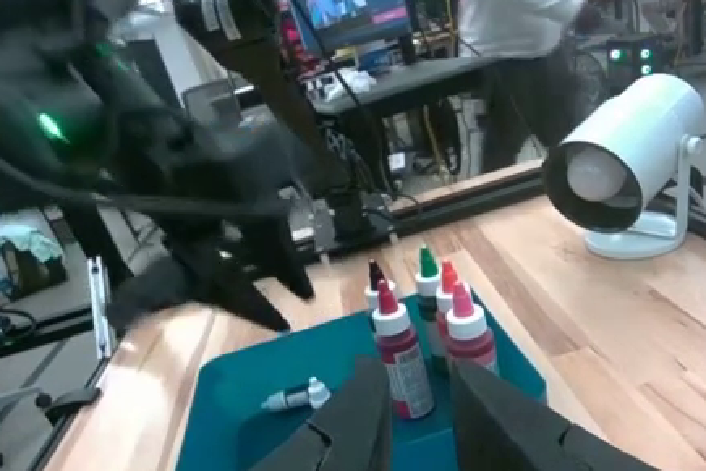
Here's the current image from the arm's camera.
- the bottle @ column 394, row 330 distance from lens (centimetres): 39.8
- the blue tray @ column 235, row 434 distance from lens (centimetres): 47.8
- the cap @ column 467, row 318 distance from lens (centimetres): 36.9
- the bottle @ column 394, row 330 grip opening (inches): 1.2
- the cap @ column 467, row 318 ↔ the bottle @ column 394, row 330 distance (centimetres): 5.9
